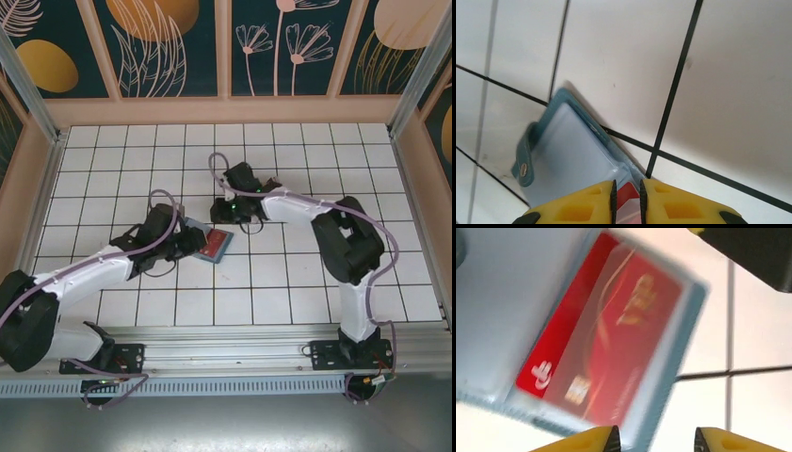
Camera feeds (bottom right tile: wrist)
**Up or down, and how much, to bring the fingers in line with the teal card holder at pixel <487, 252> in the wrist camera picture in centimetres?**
up by 3.0 cm

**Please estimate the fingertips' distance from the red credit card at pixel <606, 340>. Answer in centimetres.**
7.9 cm

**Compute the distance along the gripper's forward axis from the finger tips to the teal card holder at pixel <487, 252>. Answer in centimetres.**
7.6 cm

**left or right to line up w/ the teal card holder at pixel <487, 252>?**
left

